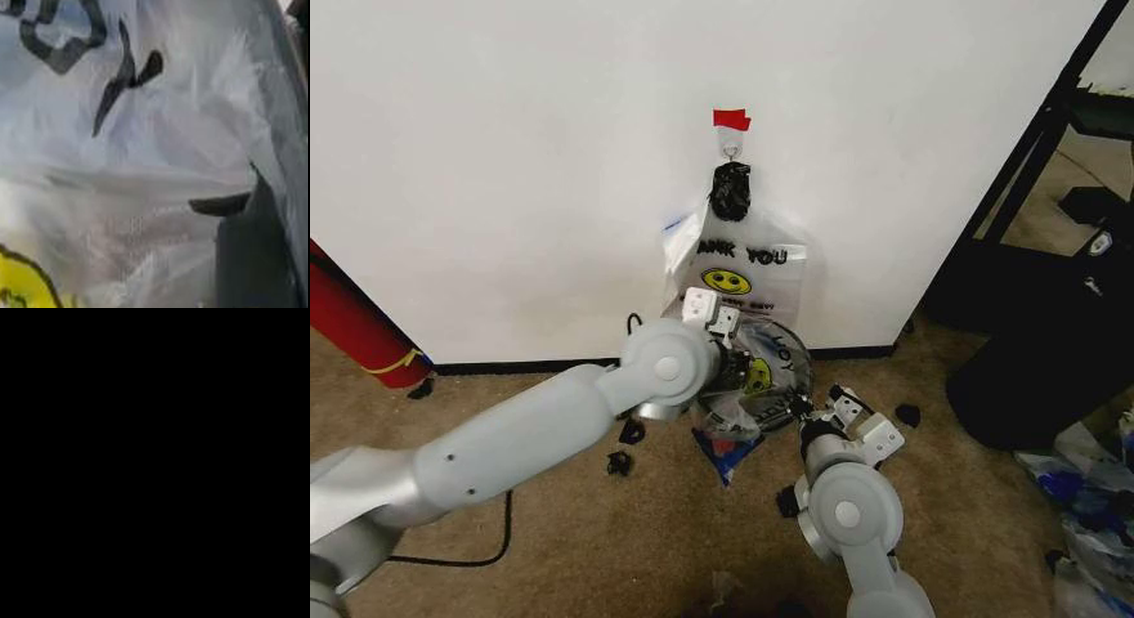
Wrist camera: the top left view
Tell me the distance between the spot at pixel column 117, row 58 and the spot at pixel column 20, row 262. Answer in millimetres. 48 mm
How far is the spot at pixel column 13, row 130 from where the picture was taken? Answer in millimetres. 160 mm
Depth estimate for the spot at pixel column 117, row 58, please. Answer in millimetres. 147 mm
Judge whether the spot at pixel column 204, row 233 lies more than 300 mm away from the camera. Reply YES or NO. NO
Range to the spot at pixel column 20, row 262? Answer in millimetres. 141 mm
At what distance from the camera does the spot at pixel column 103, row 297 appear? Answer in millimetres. 141 mm
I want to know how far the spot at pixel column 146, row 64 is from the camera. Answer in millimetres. 142 mm
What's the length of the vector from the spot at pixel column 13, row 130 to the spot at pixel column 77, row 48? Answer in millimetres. 26 mm
